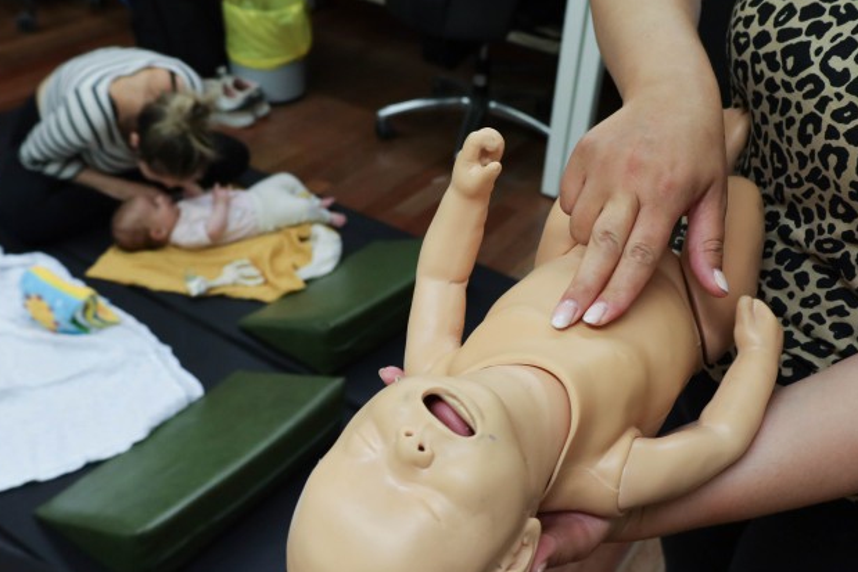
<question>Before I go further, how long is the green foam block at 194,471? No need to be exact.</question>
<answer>About 0.5m</answer>
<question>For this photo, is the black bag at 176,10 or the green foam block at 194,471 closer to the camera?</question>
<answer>The green foam block</answer>
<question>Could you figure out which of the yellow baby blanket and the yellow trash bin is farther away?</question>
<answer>The yellow trash bin</answer>
